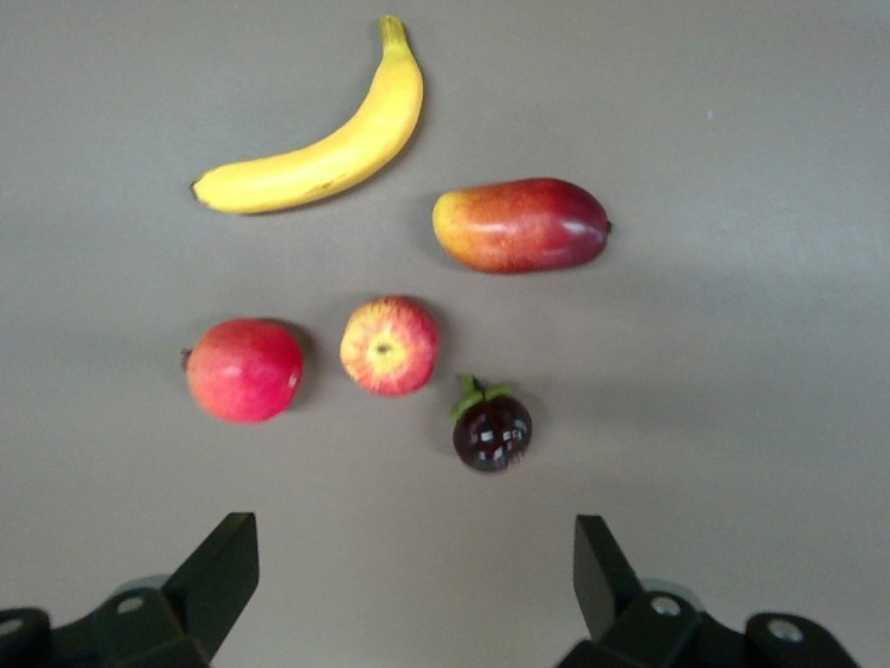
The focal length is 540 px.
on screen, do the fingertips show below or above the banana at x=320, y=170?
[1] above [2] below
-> 2
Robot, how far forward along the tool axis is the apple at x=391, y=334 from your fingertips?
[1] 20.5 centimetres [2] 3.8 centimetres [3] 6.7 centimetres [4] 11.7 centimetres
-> 1
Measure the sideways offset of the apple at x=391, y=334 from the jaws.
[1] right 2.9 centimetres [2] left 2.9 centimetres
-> 2
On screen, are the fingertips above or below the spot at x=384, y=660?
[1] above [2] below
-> 1
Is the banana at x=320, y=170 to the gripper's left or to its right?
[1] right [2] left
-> 2
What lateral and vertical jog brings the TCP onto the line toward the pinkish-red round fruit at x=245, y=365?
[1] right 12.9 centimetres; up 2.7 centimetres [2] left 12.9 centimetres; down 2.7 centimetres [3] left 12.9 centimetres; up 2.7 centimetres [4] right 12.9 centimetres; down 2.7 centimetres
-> 3
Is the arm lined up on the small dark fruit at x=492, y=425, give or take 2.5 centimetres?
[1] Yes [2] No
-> 2
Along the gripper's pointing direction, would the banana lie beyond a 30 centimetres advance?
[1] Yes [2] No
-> 2
